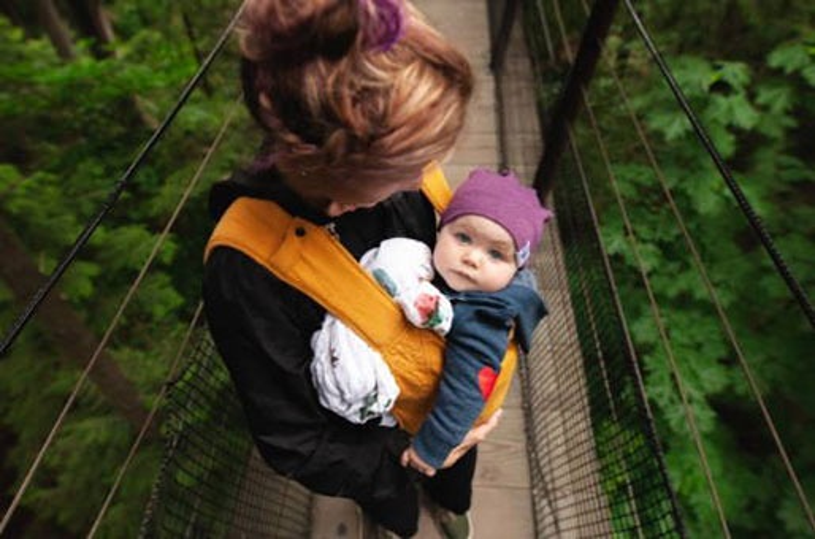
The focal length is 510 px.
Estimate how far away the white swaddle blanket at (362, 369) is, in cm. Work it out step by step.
Edge pixels: (429, 248), (334, 412)
Physical size ≈ 30.4 cm
Size in pixels = √((429 − 334)² + (412 − 248)²) = 190 px
Depth = focal length × physical size / size in pixels = 510 × 30.4 / 190 = 81.6 cm
